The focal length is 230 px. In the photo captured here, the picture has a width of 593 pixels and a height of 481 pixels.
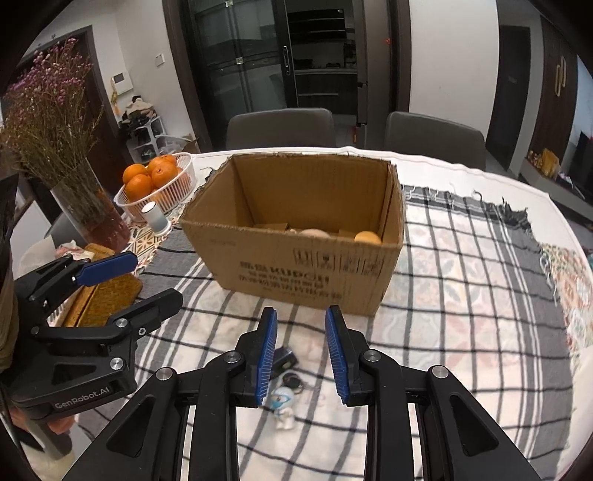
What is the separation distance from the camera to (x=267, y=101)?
1337 millimetres

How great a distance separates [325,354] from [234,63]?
5.700 ft

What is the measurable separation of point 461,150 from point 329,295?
2.223 feet

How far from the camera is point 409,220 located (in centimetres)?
39.5

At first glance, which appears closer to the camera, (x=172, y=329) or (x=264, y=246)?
(x=264, y=246)

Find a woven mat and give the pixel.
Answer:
(104, 296)

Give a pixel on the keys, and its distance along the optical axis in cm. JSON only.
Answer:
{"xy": [293, 381], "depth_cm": 23.7}

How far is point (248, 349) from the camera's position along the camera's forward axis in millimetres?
86

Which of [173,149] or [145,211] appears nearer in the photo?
[145,211]

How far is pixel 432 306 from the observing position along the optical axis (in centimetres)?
28.1

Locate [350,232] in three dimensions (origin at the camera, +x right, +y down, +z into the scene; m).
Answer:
(0.083, -0.036, 0.367)

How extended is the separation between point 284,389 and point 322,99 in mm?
3422

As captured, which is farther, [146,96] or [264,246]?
[146,96]

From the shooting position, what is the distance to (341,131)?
8.233 ft

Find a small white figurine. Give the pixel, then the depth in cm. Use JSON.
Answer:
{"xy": [284, 402], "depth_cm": 20.8}

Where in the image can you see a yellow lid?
(367, 237)

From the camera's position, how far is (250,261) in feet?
0.805

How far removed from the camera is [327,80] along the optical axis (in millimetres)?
2442

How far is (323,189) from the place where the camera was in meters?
0.318

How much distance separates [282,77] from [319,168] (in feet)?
4.480

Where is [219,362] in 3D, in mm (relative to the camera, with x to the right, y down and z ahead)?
(-29, 39, 73)
